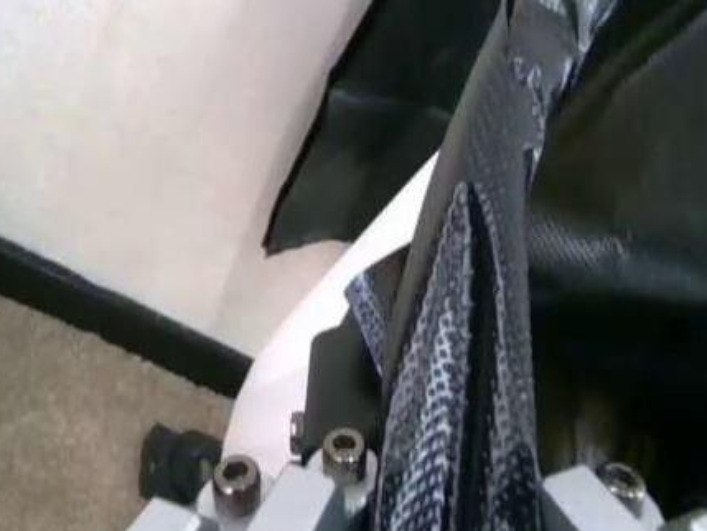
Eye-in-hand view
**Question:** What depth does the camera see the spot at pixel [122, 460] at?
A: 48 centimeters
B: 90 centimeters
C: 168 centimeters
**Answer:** A

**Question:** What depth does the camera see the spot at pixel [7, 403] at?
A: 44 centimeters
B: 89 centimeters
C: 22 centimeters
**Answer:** A

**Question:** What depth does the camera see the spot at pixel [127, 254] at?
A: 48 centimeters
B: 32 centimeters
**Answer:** A

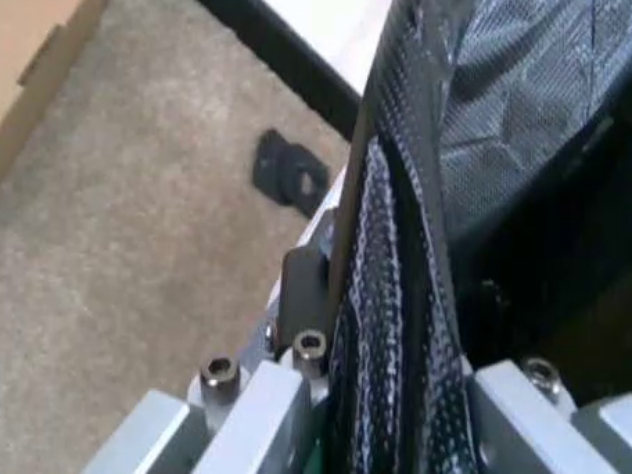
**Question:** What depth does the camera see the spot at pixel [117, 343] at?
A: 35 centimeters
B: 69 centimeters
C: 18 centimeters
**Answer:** A

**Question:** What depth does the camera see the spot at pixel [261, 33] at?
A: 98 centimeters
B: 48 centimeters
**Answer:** B

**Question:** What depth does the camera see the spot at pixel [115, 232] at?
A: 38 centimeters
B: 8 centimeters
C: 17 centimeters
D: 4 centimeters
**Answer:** A

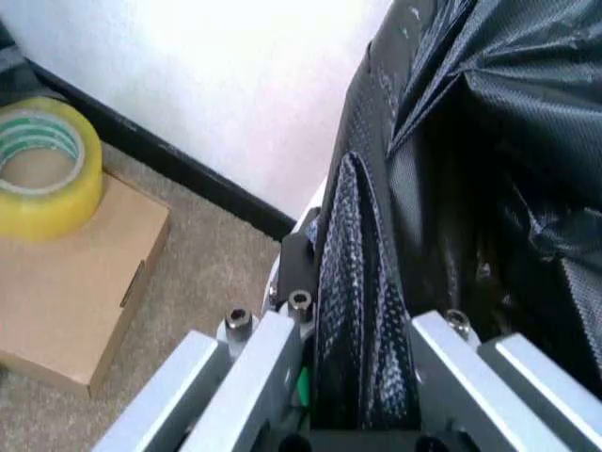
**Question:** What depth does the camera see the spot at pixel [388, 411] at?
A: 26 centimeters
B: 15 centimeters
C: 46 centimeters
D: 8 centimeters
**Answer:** D

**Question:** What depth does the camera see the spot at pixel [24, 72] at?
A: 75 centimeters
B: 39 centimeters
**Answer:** B

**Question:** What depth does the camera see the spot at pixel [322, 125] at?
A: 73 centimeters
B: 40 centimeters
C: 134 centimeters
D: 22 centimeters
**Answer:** B

